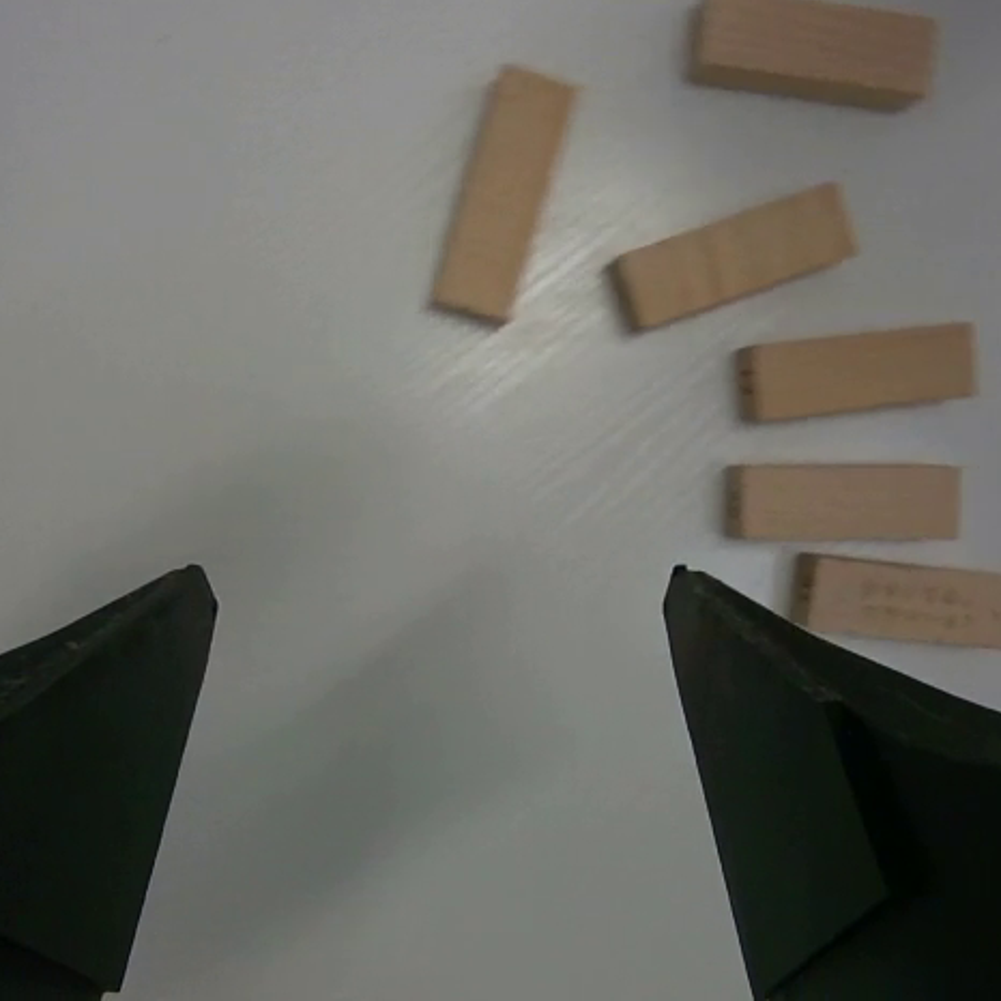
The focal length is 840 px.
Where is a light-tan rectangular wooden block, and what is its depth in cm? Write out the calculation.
Pixel: (905, 366)
Opposite edges: (740, 385), (973, 359)
Size in pixels = sqrt((973 - 740)^2 + (385 - 359)^2) = 234 px
True size: about 7.7 cm
Distance from the camera = focal length * true size / size in pixels = 840 * 7.7 / 234 = 27.6 cm
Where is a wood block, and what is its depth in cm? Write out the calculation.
Pixel: (523, 129)
Opposite edges: (468, 313), (538, 76)
Size in pixels = sqrt((538 - 468)^2 + (313 - 76)^2) = 247 px
True size: about 7.6 cm
Distance from the camera = focal length * true size / size in pixels = 840 * 7.6 / 247 = 25.8 cm
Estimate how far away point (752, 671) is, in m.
0.105
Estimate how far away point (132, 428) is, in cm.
26.2
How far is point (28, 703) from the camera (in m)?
0.090
